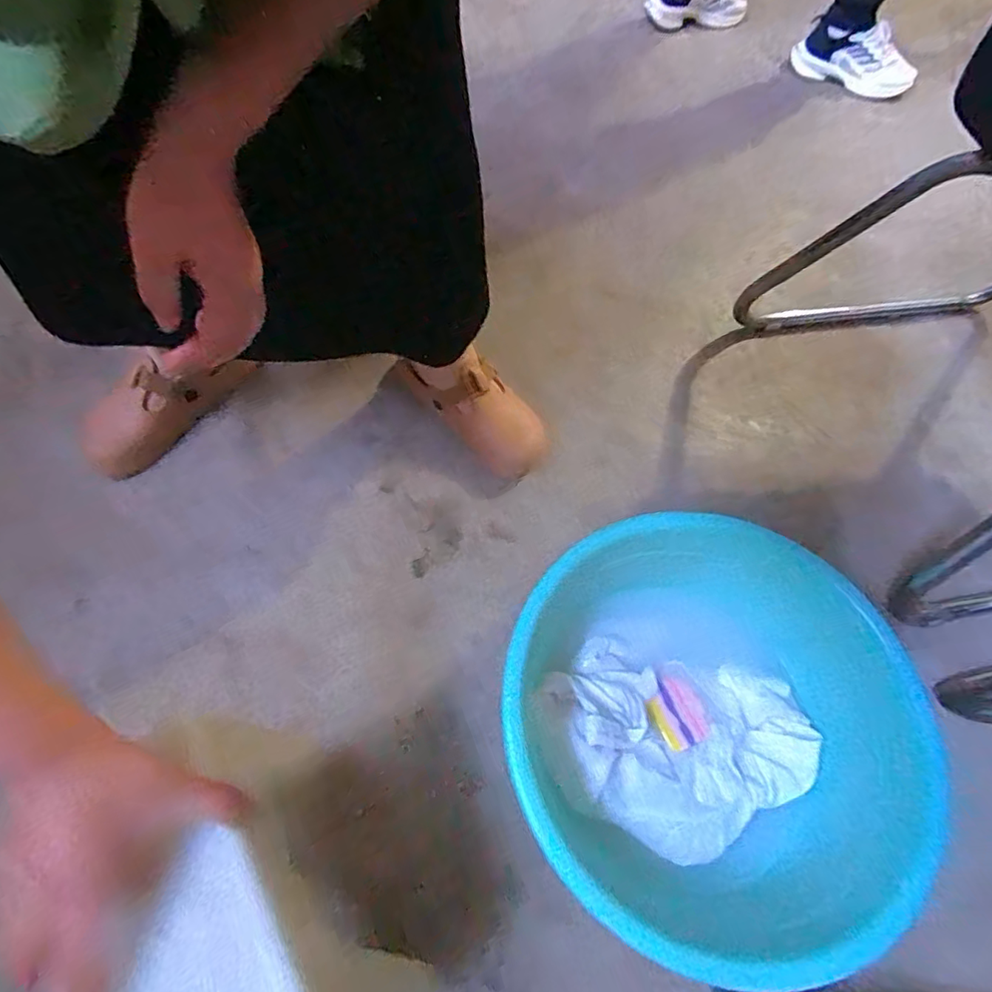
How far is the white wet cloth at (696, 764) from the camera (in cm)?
55.4
